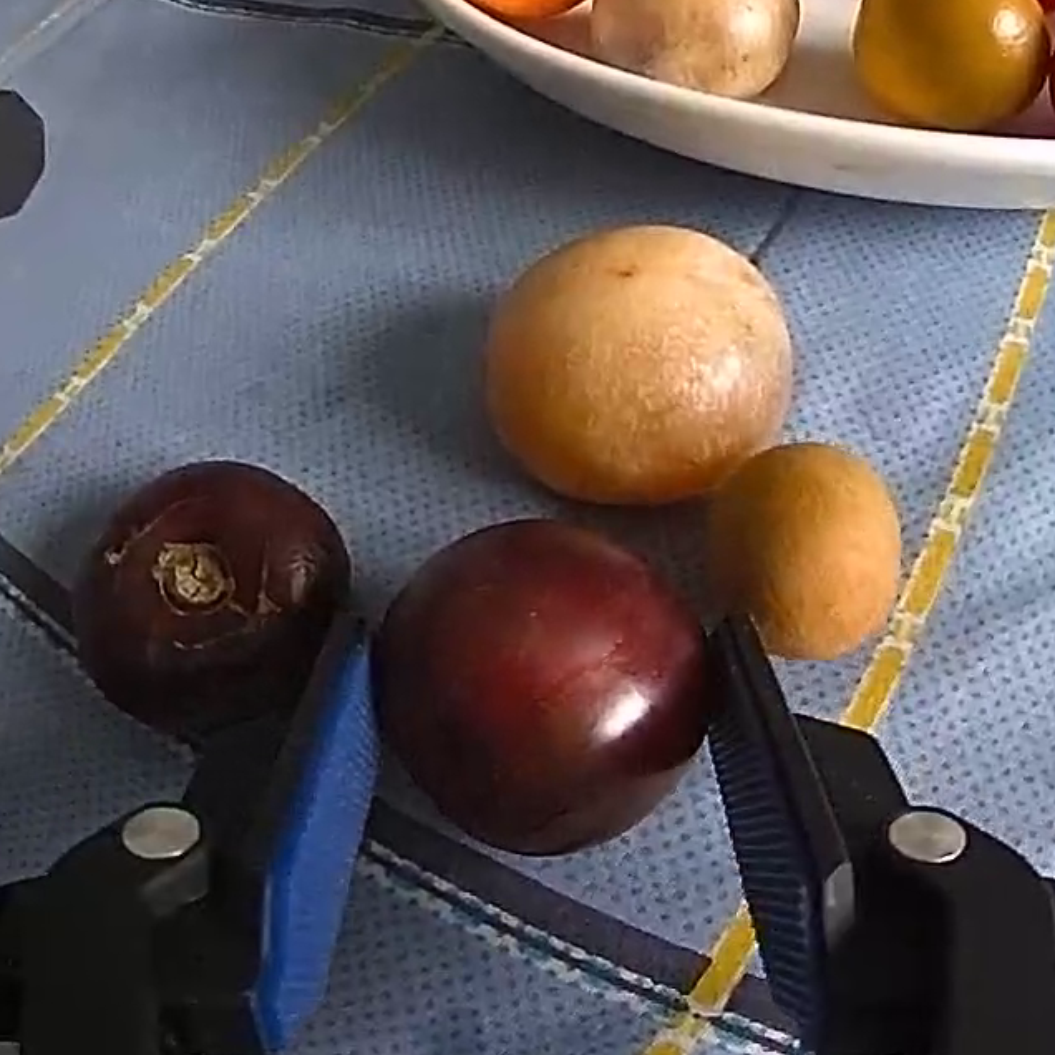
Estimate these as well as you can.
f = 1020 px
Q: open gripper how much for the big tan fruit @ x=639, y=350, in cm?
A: About 4.4cm across.
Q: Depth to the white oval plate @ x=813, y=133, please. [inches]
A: It's about 5.9in away.
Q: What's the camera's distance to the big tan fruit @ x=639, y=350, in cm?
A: Roughly 13.9cm.
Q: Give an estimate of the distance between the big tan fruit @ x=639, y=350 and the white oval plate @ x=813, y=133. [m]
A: The distance is about 0.046m.
